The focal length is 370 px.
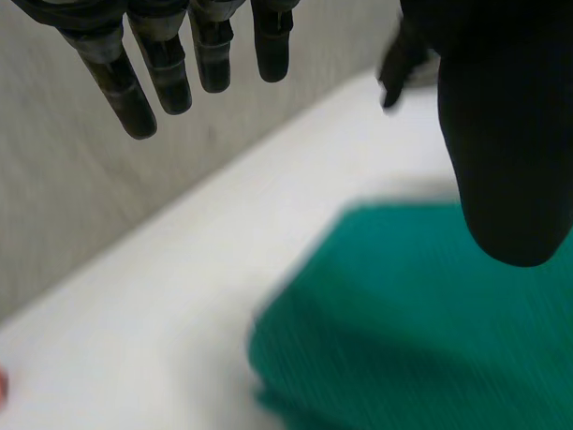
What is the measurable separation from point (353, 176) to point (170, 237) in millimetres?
277

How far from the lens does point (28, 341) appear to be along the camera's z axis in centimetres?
45.0

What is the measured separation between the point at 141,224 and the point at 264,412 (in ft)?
1.67

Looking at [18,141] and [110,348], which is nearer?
[110,348]

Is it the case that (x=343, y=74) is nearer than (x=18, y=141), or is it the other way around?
(x=18, y=141)

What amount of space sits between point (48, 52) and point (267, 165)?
368mm

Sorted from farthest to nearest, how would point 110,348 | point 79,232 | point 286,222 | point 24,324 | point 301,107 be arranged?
point 301,107
point 79,232
point 24,324
point 286,222
point 110,348

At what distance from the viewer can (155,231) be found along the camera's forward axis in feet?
1.93

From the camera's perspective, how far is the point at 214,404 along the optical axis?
241 millimetres

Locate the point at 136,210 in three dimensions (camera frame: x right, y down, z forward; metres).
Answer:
(-0.266, -0.008, 0.646)

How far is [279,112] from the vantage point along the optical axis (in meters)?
0.81

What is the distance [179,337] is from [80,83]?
18.34 inches

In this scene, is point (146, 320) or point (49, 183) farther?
point (49, 183)

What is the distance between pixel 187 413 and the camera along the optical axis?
244 millimetres

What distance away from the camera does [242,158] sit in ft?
2.42

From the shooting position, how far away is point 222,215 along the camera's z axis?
0.52 meters

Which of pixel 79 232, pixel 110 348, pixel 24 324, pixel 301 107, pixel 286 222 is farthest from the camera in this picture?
pixel 301 107

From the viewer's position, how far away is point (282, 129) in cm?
79.6

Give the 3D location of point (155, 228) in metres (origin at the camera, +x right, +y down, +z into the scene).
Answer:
(-0.217, 0.022, 0.608)

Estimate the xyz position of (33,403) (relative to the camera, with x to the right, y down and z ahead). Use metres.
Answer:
(-0.229, 0.170, 0.327)

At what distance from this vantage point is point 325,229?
1.189 feet

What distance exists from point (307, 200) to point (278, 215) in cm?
3.8

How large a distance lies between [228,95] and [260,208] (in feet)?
1.15
